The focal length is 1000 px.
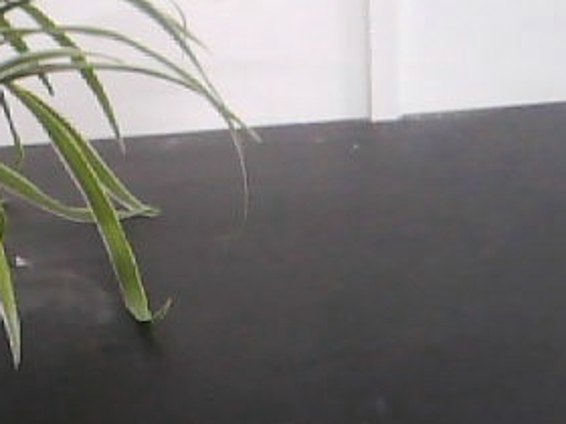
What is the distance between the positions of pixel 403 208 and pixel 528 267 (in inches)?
4.74

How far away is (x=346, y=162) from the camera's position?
2.614 ft

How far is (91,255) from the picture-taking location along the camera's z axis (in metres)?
0.651

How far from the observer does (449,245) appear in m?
0.635

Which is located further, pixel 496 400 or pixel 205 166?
pixel 205 166

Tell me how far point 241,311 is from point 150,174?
0.264 metres

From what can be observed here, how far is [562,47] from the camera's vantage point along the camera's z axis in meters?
0.909

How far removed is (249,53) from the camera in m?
0.891

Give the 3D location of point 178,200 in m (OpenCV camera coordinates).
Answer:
(-0.077, -0.008, 0.738)

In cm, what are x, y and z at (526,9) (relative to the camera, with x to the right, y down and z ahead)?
(21.2, -17.7, 89.4)

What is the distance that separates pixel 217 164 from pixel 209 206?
9.6 centimetres

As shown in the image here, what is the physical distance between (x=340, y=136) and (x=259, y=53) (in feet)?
0.351

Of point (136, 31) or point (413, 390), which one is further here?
point (136, 31)

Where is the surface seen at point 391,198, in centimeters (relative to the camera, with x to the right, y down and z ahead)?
(7.7, -0.9, 71.8)

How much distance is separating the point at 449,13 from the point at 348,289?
0.394 m

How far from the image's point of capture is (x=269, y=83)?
90.2 centimetres

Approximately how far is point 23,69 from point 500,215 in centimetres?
33.4

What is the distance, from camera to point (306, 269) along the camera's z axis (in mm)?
612

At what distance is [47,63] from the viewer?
520 millimetres

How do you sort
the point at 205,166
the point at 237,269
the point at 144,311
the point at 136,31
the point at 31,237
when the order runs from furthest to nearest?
the point at 136,31, the point at 205,166, the point at 31,237, the point at 237,269, the point at 144,311

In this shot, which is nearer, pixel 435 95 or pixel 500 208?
pixel 500 208

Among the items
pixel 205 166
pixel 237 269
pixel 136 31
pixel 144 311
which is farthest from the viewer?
pixel 136 31

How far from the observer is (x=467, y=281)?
58.5 cm
